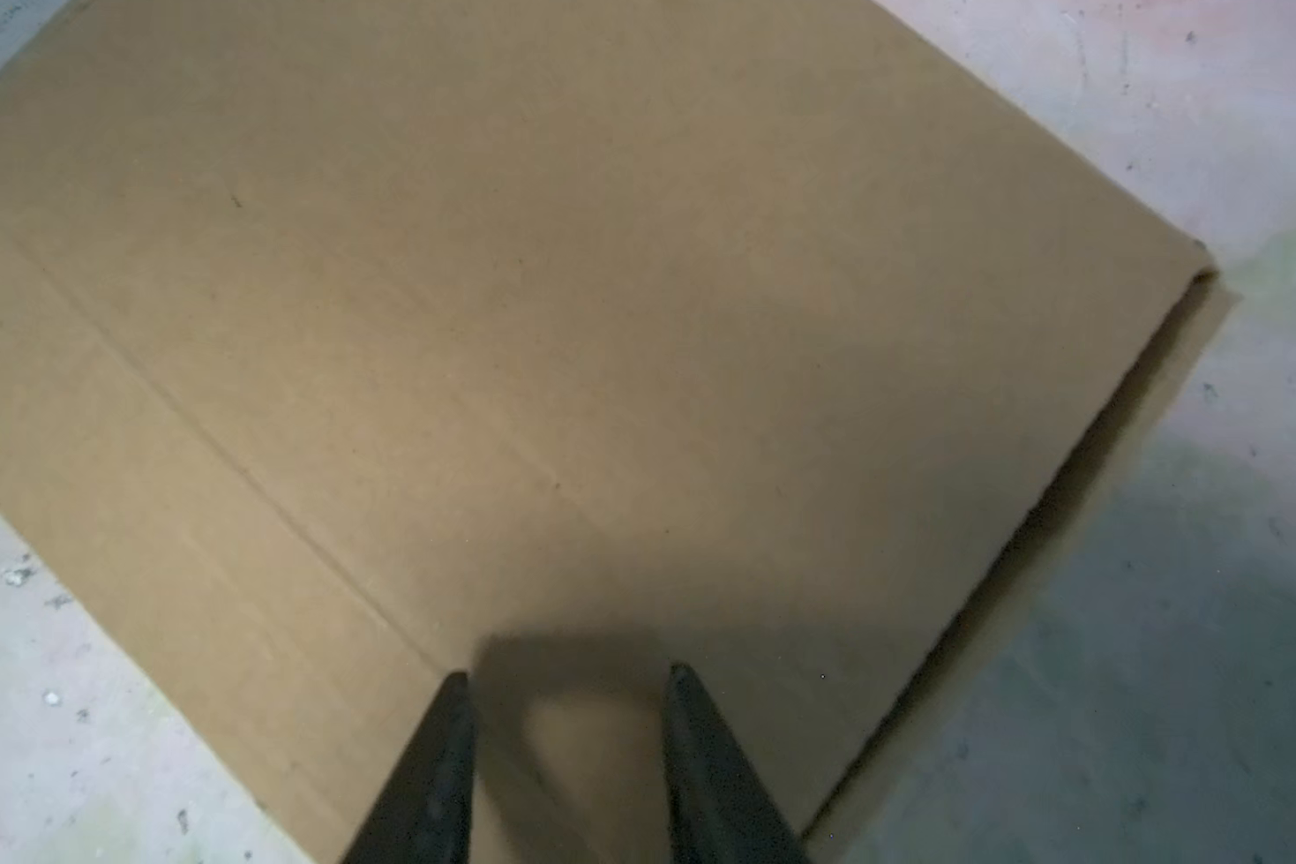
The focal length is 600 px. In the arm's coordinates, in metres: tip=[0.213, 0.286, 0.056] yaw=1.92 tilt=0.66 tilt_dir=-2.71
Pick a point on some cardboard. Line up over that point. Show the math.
Cardboard: pixel (481, 292)
Spot straight below the gripper: (559, 690)
Error right in the picture ≈ -0.014 m
Error up in the picture ≈ 0.064 m
Picture right, in the arm's axes = (cos(yaw), sin(yaw)) = (cos(1.92), sin(1.92)) = (-0.342, 0.940)
Picture up, in the arm's axes = (-sin(yaw), cos(yaw)) = (-0.940, -0.342)
Move = error right × picture right + error up × picture up = -0.014 × (-0.342, 0.940) + 0.064 × (-0.940, -0.342) = (-0.055, -0.035) m
Target = tip + move = (0.213, 0.286) + (-0.055, -0.035) = (0.158, 0.251) m
Length of the move = √((-0.055)² + (-0.035)²) = 0.065 m
Lined up already (within 0.02 m)? 0.065 ≥ 0.02, so no
